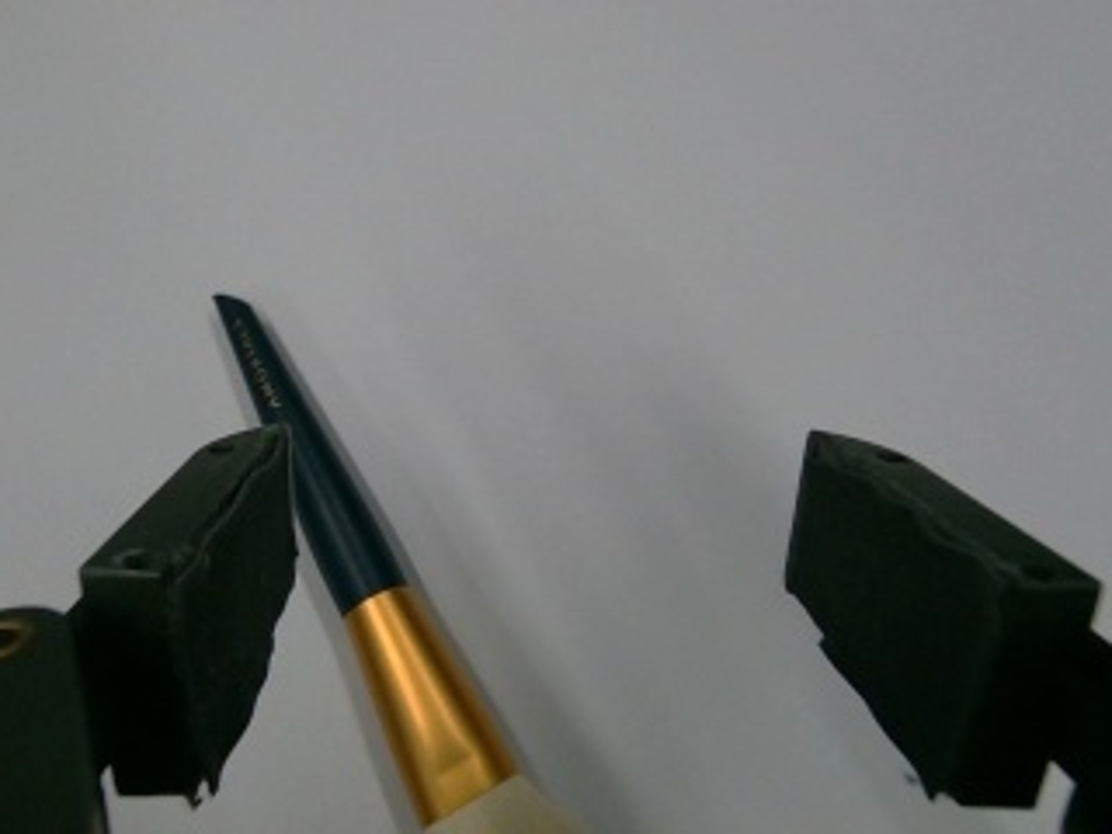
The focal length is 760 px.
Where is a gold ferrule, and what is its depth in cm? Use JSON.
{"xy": [446, 741], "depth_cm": 15.5}
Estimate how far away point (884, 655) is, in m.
0.082
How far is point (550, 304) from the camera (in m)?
0.221
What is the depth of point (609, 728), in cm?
17.1
